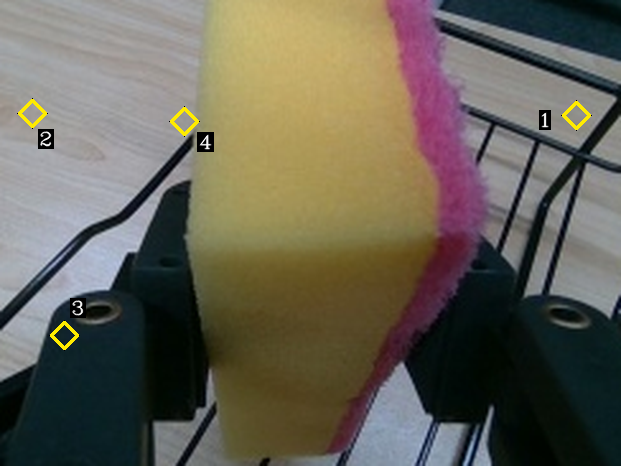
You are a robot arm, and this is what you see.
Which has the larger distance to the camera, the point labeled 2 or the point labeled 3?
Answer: point labeled 2
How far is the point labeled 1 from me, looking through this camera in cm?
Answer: 28.2
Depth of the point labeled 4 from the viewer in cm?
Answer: 25.0
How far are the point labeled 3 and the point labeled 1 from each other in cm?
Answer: 27.7
